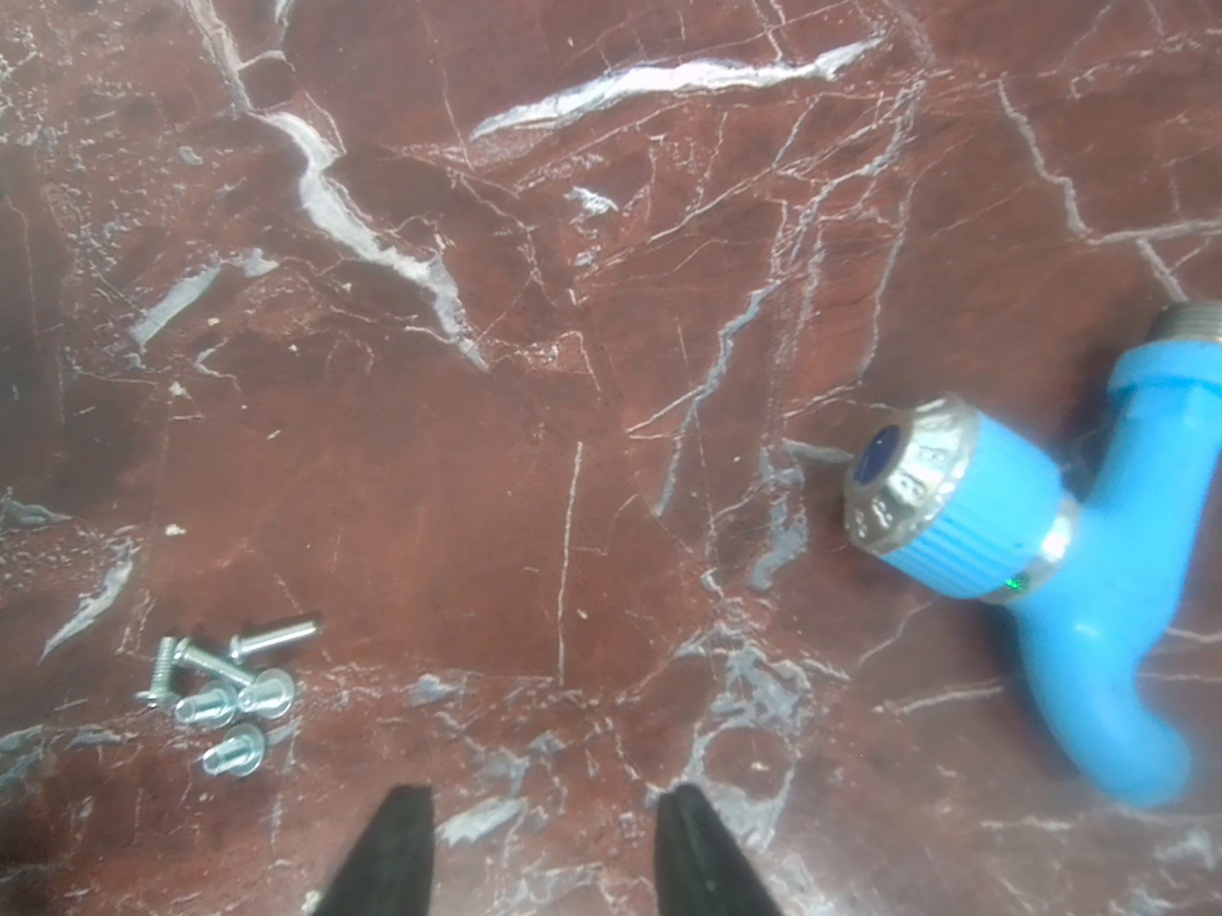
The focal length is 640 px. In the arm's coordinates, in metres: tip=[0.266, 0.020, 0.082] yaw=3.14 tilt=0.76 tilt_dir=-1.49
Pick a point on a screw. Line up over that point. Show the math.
Screw: at (236, 755)
Spot straight below the gripper: (568, 750)
Gap right in the image ≈ -0.085 m
Gap up in the image ≈ -0.002 m
Image right, in the arm's axes = (cos(yaw), sin(yaw)) = (cos(3.14), sin(3.14)) = (-1.000, 0.002)
Image up, in the arm's axes = (-sin(yaw), cos(yaw)) = (-0.002, -1.000)
Move = gap right × image right + gap up × image up = -0.085 × (-1.000, 0.002) + (-0.002) × (-0.002, -1.000) = (0.085, 0.002) m
Target = tip + move = (0.266, 0.020) + (0.085, 0.002) = (0.351, 0.022) m
Distance to move = √(0.085² + 0.002²) = 0.085 m
Already lined up (within 0.02 m)? 0.085 ≥ 0.02, so no
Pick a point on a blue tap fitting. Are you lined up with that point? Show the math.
Blue tap fitting: at (963, 510)
Spot straight below the gripper: (568, 750)
Gap right in the image ≈ 0.085 m
Gap up in the image ≈ 0.049 m
Image right, in the arm's axes = (cos(yaw), sin(yaw)) = (cos(3.14), sin(3.14)) = (-1.000, 0.002)
Image up, in the arm's axes = (-sin(yaw), cos(yaw)) = (-0.002, -1.000)
Move = gap right × image right + gap up × image up = 0.085 × (-1.000, 0.002) + 0.049 × (-0.002, -1.000) = (-0.085, -0.049) m
Target = tip + move = (0.266, 0.020) + (-0.085, -0.049) = (0.181, -0.029) m
Distance to move = √((-0.085)² + (-0.049)²) = 0.098 m
Lined up (within 0.02 m)? 0.098 ≥ 0.02, so no
